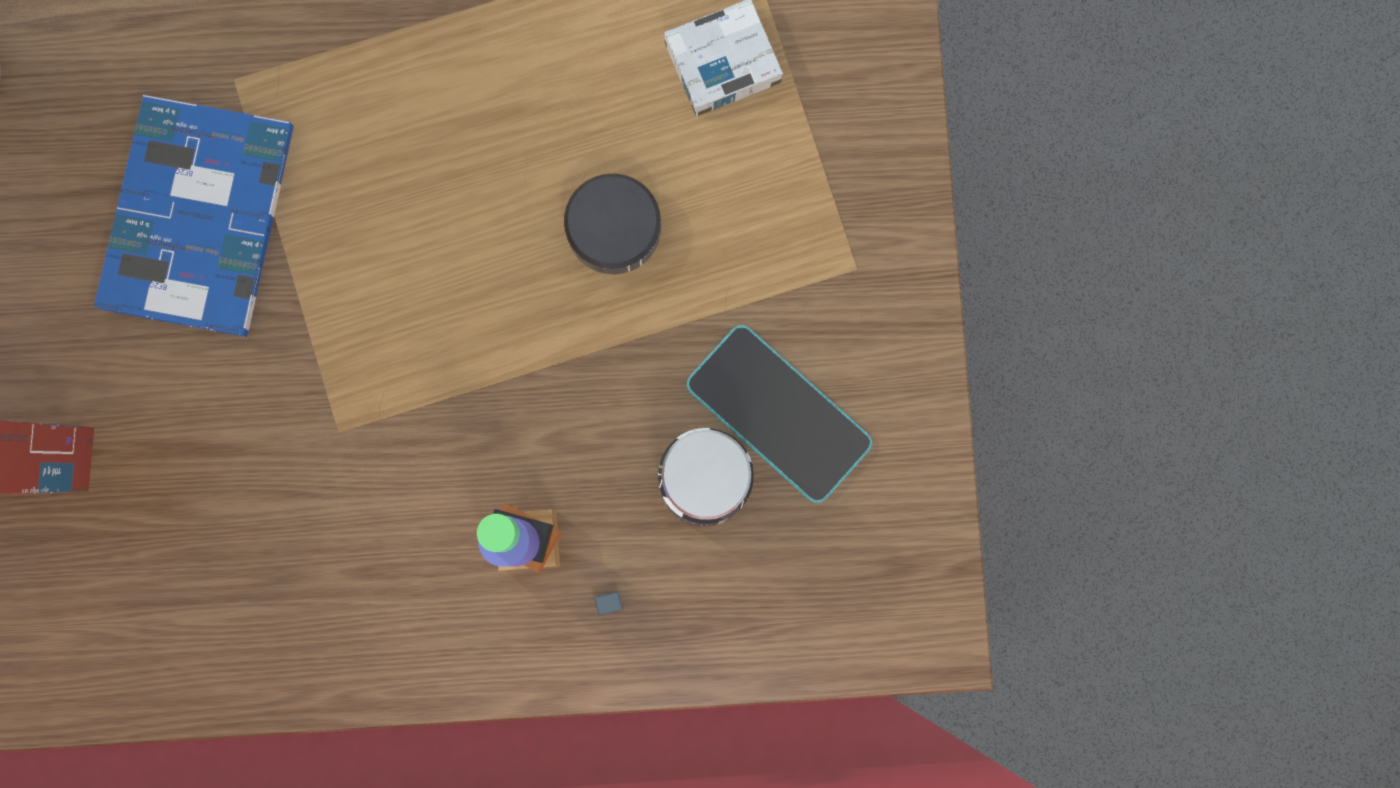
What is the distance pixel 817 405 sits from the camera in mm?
1360

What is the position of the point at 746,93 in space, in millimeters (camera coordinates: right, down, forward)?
(42, -270, 1386)

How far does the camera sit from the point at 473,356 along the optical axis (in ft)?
4.488

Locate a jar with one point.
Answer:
(705, 477)

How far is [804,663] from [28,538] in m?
0.686

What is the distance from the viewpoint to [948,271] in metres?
1.383

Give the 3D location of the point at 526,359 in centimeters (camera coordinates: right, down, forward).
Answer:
(-15.4, -3.1, 136.8)

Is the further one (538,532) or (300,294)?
(300,294)

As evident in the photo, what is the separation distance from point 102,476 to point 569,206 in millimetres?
473

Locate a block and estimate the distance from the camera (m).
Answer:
[608,603], 1.326 m

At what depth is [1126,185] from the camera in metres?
2.224

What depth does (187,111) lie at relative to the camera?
4.513 feet

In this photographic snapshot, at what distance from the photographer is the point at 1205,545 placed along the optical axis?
85.36 inches

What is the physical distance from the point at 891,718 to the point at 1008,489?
1.562ft

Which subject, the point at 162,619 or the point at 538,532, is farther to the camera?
the point at 162,619

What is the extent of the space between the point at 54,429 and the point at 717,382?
1.787 feet

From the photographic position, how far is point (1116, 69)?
7.357ft

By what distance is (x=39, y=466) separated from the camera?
1190 millimetres
